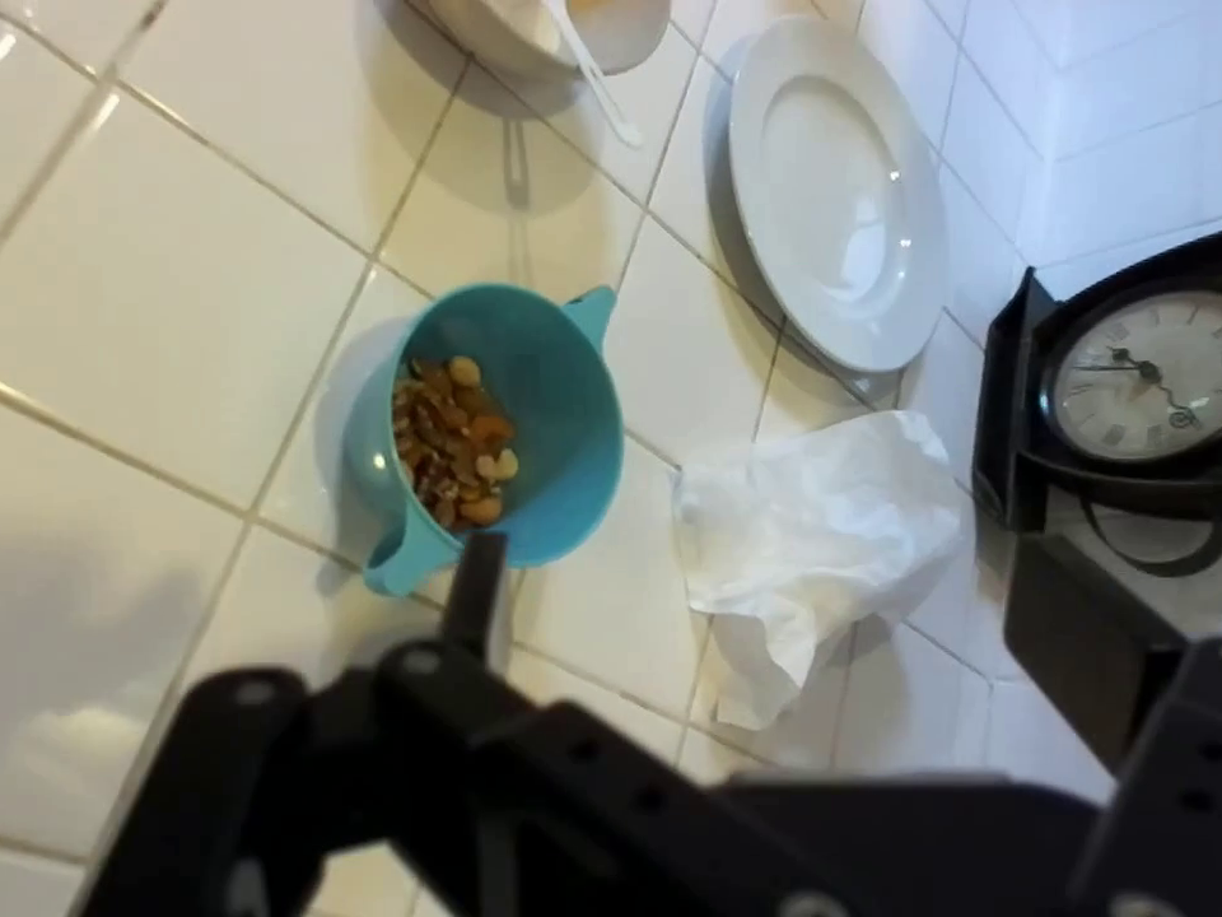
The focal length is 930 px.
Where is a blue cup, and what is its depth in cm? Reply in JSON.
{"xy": [532, 341], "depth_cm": 34.7}
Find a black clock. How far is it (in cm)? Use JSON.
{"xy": [1166, 383], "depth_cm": 57.8}
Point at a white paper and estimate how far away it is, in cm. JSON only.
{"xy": [821, 513], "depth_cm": 47.6}
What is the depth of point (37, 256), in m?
0.285
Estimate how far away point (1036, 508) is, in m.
0.627
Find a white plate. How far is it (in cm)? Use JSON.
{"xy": [838, 195], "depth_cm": 56.5}
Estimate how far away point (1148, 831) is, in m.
0.078
